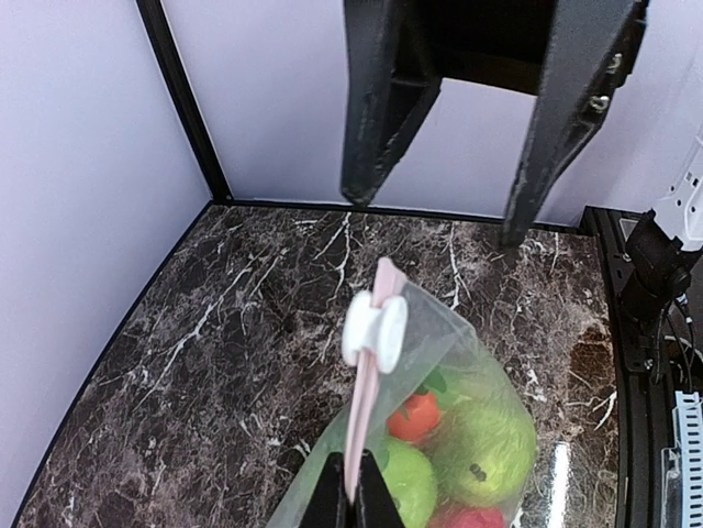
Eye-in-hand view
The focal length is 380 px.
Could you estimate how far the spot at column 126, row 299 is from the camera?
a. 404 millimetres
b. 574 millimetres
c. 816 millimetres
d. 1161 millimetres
b
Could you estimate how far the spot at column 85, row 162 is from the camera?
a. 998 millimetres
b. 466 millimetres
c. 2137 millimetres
b
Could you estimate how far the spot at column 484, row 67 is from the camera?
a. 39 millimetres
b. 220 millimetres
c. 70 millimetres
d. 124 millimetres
d
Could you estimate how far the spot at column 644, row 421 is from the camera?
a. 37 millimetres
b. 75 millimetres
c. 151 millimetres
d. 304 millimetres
d
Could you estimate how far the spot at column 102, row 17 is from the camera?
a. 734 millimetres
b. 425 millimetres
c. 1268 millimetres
b
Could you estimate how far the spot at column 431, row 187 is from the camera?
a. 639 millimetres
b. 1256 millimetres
a
